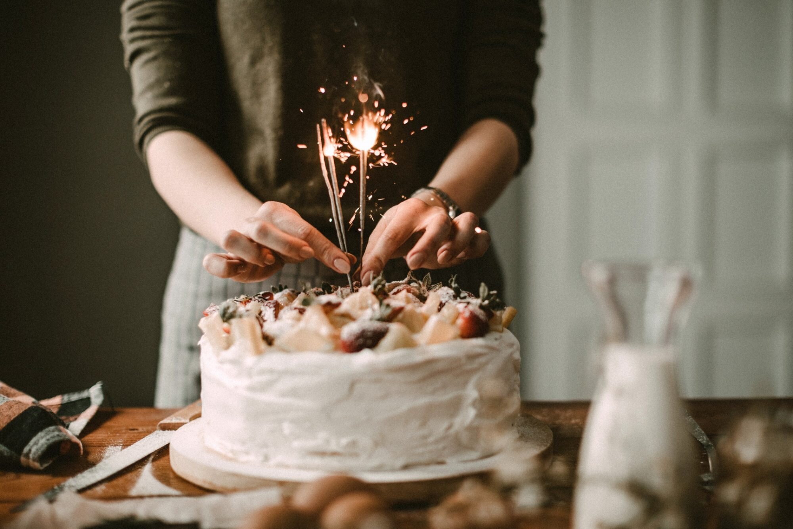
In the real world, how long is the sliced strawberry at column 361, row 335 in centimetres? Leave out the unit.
3.7

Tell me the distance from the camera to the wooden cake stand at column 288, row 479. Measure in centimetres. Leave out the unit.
65.4

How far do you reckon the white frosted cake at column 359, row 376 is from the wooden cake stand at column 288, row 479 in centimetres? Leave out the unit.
8.5

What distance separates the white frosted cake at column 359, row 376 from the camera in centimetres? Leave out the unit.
66.3

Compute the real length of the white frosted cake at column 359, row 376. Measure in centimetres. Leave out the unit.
22.7

